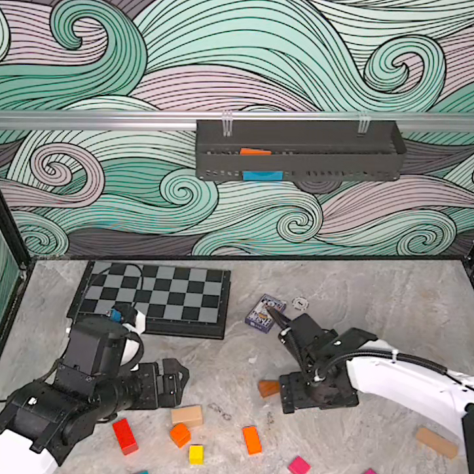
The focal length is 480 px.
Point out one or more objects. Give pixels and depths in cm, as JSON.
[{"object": "orange rectangular block", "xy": [251, 435], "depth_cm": 92.4}, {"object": "orange cube block", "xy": [180, 434], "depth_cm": 91.0}, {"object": "pink cube block", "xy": [298, 467], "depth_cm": 88.6}, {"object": "yellow cube block", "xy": [196, 454], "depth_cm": 87.9}]
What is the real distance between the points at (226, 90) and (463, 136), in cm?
51.7
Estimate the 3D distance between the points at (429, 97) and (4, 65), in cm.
82.9
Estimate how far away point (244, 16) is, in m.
0.836
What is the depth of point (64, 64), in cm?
90.4
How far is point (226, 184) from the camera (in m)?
1.114
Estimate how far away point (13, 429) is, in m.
0.485
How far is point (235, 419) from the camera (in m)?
0.950
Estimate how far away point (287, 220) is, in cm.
120.3
